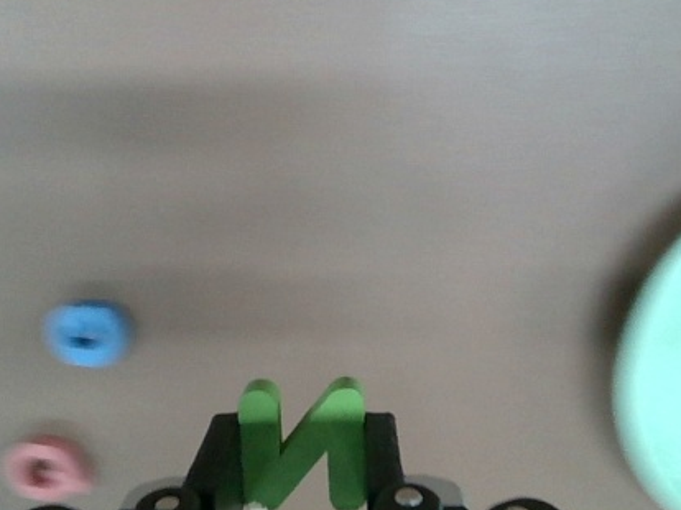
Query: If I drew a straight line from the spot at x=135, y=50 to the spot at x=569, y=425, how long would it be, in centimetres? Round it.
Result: 27 centimetres
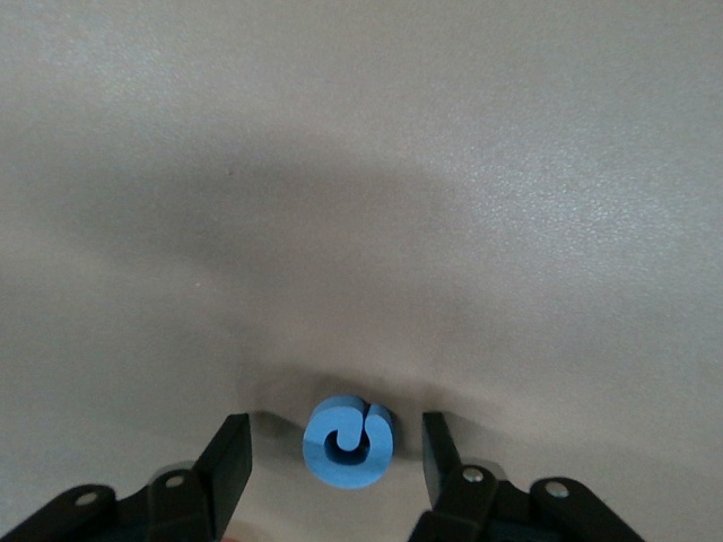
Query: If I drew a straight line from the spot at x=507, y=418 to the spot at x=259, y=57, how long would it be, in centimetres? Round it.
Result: 15 centimetres
